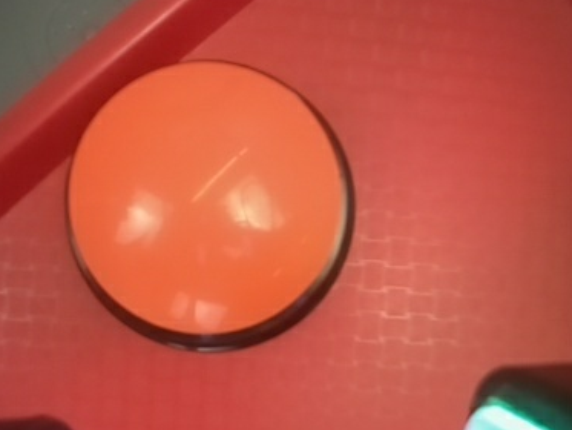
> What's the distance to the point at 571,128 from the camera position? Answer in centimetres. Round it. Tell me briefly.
The camera sees the point at 571,128 at a depth of 17 cm.
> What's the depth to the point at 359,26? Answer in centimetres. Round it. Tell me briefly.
Relative to the camera, the point at 359,26 sits at a depth of 17 cm.
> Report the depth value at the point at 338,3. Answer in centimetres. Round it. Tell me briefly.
Along the camera's viewing axis, the point at 338,3 is 17 cm out.
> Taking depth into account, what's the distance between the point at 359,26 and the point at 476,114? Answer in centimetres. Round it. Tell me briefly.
Going straight from the point at 359,26 to the point at 476,114 covers 5 cm.
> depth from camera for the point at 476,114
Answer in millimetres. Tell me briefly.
The depth of the point at 476,114 is 170 mm.
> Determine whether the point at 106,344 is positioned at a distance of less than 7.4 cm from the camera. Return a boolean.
False
